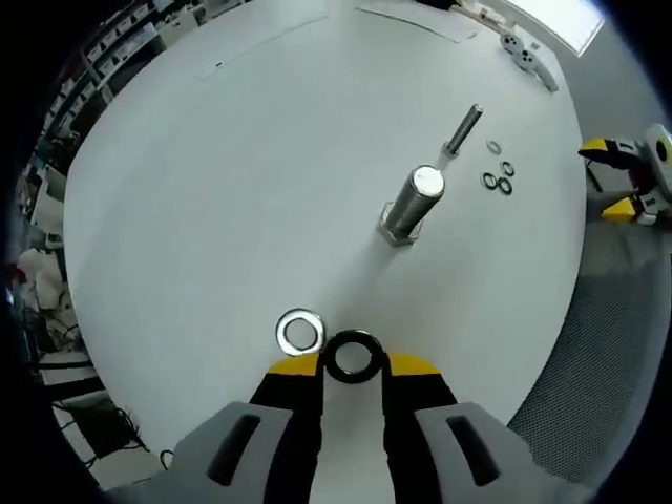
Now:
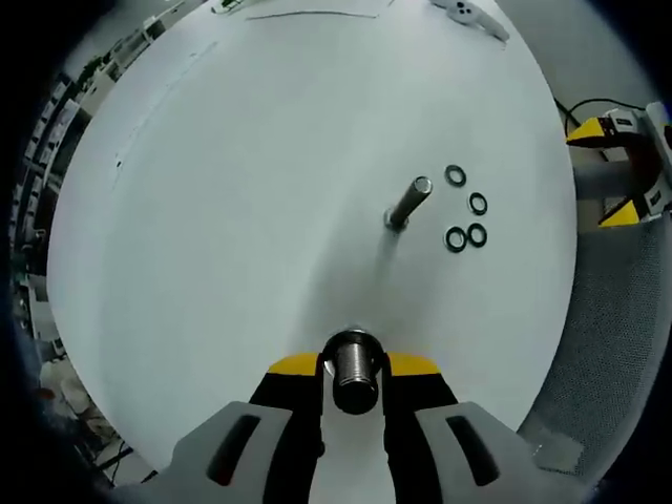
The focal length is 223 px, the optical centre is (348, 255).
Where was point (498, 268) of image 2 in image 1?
[518, 217]
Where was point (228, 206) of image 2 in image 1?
[327, 106]
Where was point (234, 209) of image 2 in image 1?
[332, 109]
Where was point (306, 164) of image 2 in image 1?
[393, 103]
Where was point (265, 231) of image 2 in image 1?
[353, 126]
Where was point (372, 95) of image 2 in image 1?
[445, 86]
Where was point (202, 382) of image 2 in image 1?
[225, 230]
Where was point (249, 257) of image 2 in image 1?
[334, 137]
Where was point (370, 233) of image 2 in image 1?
[430, 152]
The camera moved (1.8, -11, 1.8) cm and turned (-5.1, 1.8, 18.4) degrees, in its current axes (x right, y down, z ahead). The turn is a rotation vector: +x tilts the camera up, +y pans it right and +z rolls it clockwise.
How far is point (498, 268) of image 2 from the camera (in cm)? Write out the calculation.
Same point in image 1: (518, 217)
Lens distortion: too large to triangulate
Depth ≈ 14.7 cm
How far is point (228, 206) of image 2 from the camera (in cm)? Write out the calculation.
Same point in image 1: (327, 106)
Lens distortion: too large to triangulate
Depth ≈ 15.2 cm
